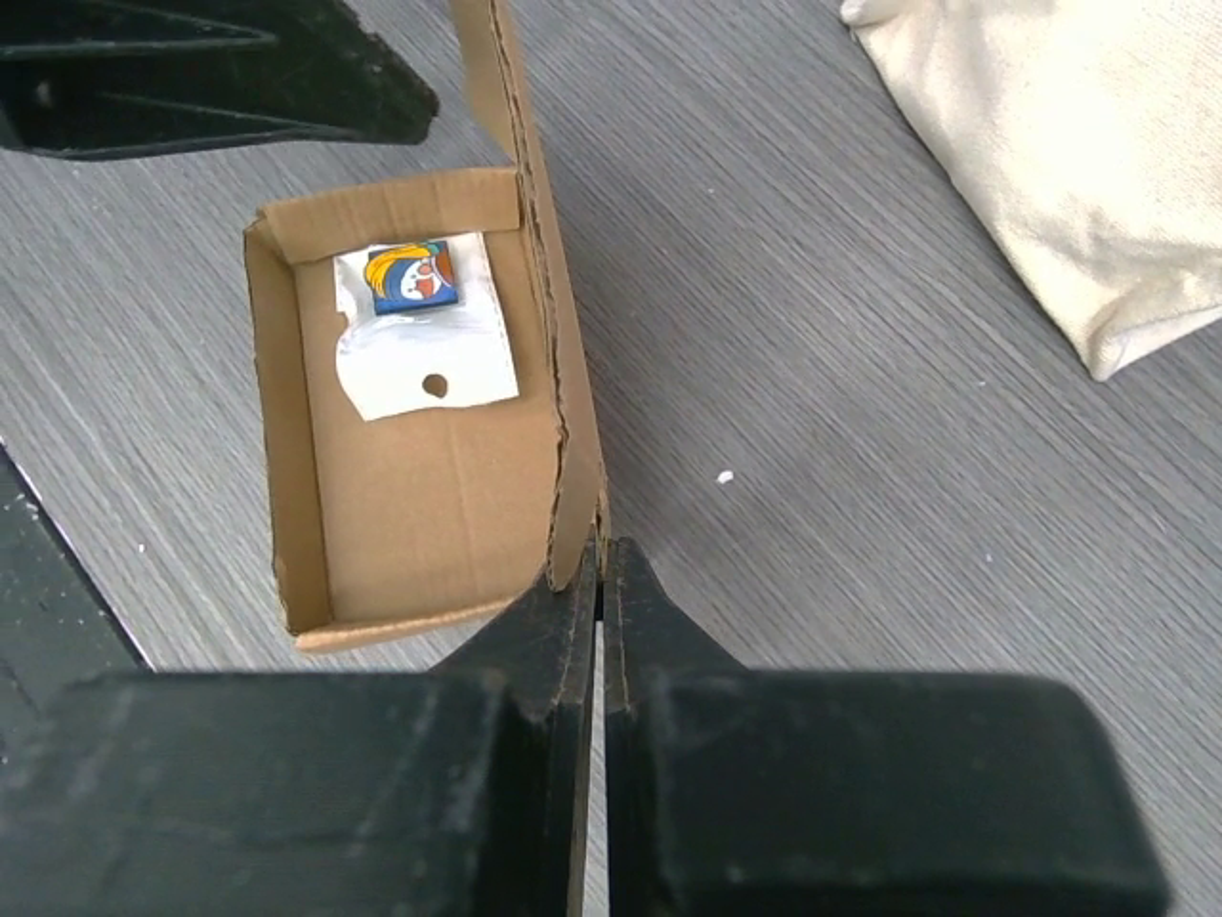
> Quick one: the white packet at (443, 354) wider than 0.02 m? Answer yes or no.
yes
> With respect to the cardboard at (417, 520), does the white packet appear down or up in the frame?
up
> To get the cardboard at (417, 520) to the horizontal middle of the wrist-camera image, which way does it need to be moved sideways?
right
